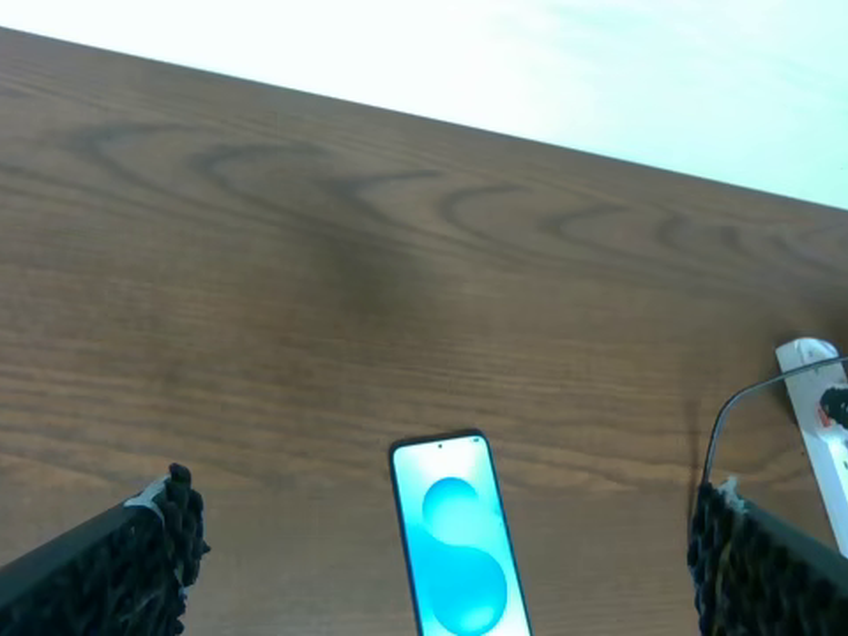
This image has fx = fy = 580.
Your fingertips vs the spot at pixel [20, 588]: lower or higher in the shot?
higher

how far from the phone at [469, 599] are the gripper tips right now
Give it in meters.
0.323

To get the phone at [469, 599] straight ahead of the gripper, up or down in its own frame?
down

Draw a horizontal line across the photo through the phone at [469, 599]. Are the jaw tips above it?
yes

